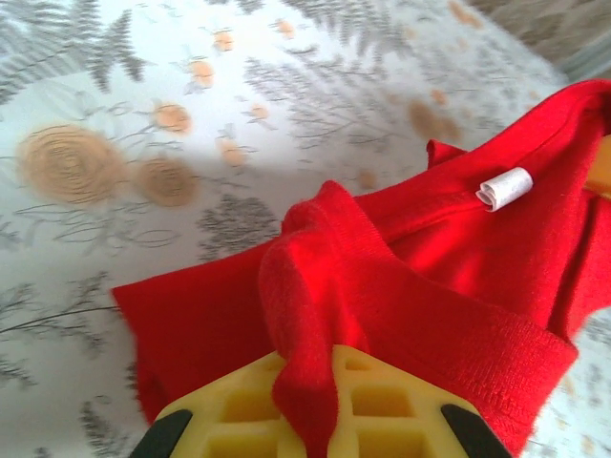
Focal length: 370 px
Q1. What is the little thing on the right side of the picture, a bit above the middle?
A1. It is a small white tag attached to the fabric.

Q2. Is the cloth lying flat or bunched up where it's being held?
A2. Bunched up

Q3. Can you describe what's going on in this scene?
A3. A yellow gripper is pinching a piece of bright red fabric, which looks like a garment. It lies on a pale surface decorated with ferns, branches and round tan shapes.

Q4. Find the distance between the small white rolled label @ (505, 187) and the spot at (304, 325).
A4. Roughly 0.113 m

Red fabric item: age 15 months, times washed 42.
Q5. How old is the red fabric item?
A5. The red fabric item is 15 months old.

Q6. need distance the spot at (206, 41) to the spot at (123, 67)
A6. Roughly 0.061 m

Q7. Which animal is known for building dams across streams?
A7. Beavers are known for building dams across streams.

